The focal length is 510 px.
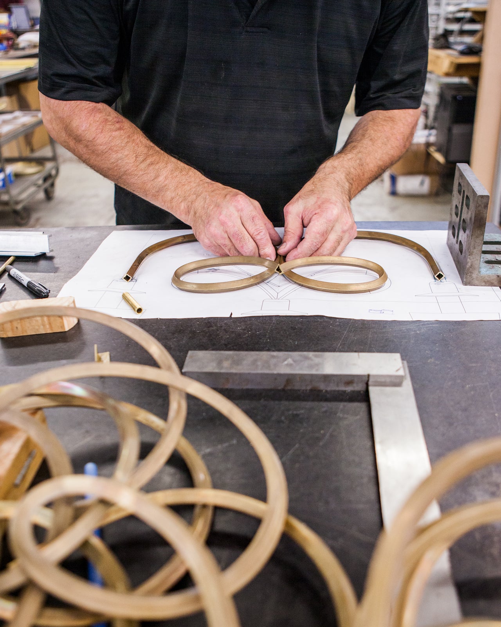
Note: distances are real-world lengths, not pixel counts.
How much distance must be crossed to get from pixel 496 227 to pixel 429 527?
821mm

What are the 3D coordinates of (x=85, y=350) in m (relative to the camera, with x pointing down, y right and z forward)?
(0.05, -0.22, 0.67)

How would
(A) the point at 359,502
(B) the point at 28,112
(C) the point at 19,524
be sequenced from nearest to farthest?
(C) the point at 19,524 < (A) the point at 359,502 < (B) the point at 28,112

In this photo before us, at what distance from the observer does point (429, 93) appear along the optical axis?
141 inches

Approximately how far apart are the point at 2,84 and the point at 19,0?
1.73 metres

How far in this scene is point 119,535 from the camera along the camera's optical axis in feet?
1.37

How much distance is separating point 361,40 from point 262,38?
0.73 feet

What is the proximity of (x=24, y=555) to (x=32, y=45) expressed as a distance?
4317 mm

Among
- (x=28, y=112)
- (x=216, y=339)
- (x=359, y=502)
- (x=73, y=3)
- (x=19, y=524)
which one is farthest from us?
(x=28, y=112)

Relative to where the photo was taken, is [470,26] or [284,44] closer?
[284,44]

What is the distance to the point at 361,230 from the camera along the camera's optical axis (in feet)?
3.39

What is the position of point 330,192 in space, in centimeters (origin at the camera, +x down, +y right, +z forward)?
(-23, 15, 95)

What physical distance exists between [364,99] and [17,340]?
96 cm

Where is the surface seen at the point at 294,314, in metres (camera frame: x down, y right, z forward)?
(0.00, 0.06, 0.74)

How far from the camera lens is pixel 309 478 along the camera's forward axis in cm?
47

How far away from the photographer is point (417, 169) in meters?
3.24

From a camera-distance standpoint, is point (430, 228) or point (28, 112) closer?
point (430, 228)

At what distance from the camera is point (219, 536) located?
1.37ft

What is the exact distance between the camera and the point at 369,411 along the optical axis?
1.81ft

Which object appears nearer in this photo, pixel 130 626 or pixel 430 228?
pixel 130 626

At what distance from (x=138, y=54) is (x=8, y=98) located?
3227mm

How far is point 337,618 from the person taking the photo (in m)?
0.35

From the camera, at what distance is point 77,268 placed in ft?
3.00
